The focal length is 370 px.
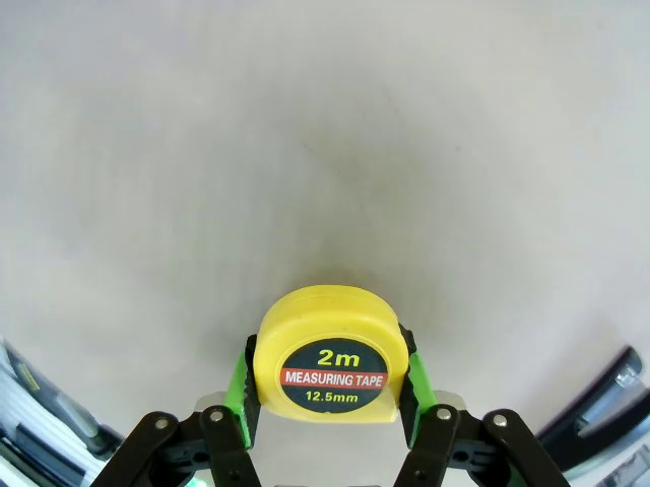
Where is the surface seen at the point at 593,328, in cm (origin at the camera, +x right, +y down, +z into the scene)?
(16.2, 4.6, 17.8)

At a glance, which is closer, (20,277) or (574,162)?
(574,162)

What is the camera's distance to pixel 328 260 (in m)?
0.16

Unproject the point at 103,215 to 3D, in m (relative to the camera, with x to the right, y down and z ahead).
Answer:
(-0.105, -0.017, 0.152)

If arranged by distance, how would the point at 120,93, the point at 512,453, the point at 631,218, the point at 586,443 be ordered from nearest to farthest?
the point at 512,453
the point at 120,93
the point at 631,218
the point at 586,443

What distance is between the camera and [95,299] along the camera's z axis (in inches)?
6.70

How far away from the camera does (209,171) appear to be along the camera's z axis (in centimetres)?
14.5

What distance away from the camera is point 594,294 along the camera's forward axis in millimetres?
169

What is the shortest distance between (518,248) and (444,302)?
1.76 inches

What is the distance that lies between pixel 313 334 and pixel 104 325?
0.444 ft

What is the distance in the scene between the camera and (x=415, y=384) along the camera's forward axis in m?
0.11

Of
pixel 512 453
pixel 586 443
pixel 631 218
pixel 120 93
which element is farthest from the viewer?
pixel 586 443

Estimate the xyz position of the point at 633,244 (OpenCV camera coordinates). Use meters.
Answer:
(0.175, -0.005, 0.157)

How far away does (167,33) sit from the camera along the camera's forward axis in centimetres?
12.2

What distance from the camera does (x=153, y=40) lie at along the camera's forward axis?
122 millimetres

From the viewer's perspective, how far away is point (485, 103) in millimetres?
133

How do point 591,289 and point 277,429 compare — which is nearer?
point 591,289

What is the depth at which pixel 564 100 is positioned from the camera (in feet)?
0.43

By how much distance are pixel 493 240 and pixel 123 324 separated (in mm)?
191

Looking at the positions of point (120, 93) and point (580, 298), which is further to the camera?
point (580, 298)

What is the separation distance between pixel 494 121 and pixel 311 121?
76 mm

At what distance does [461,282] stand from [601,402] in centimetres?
15.7

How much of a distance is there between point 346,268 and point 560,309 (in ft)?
0.40
